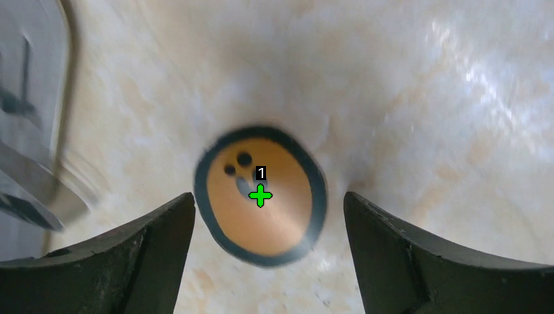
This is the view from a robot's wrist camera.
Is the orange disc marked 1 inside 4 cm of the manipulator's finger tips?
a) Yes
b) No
a
